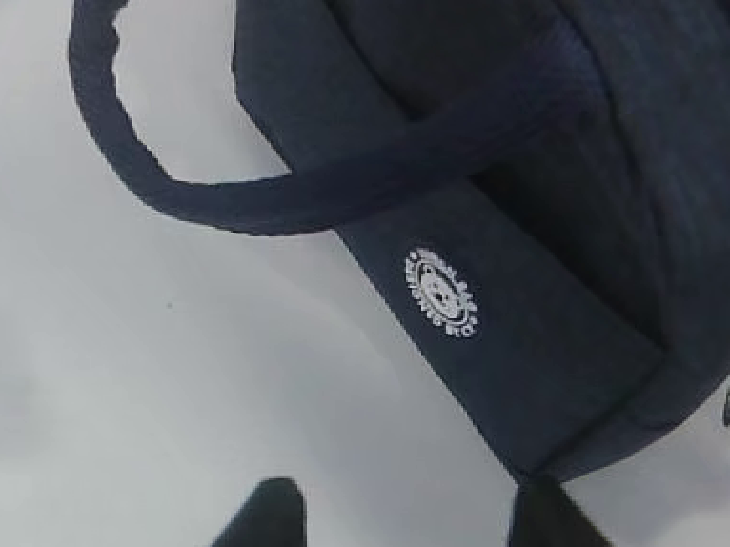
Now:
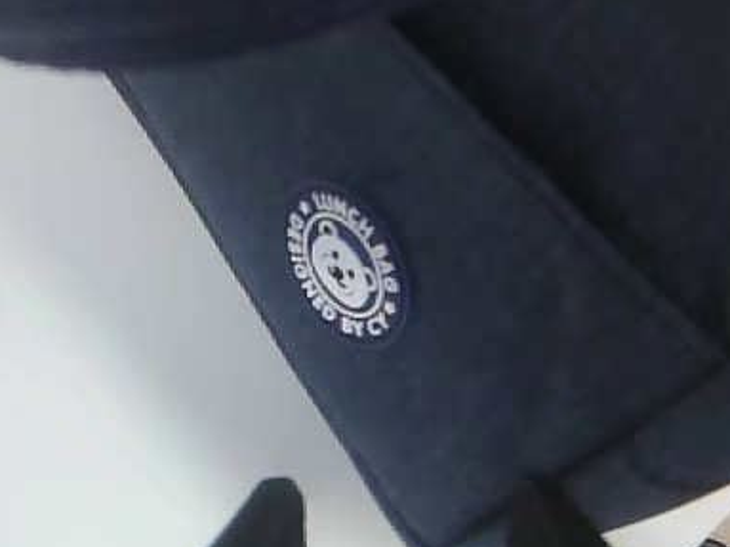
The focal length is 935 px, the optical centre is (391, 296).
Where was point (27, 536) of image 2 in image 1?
out of view
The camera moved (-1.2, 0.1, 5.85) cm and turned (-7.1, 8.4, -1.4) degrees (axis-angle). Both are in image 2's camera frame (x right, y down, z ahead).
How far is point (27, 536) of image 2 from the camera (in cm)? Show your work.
Match in image 1: out of view, so can't triangulate
Depth ~ 22.7 cm
